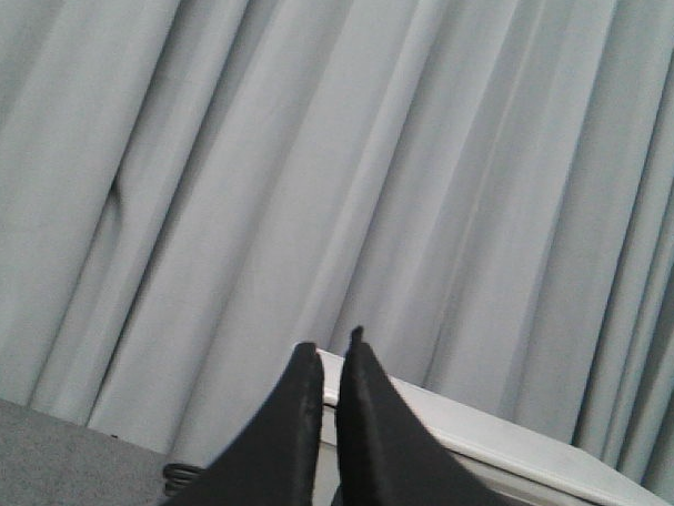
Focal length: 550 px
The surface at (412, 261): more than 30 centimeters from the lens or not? Yes.
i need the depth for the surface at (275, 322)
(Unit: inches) 28.8 inches.
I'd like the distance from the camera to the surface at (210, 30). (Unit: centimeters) 68.6 centimeters.
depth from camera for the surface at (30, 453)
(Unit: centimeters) 57.0 centimeters.
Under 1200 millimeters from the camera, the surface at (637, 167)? Yes.
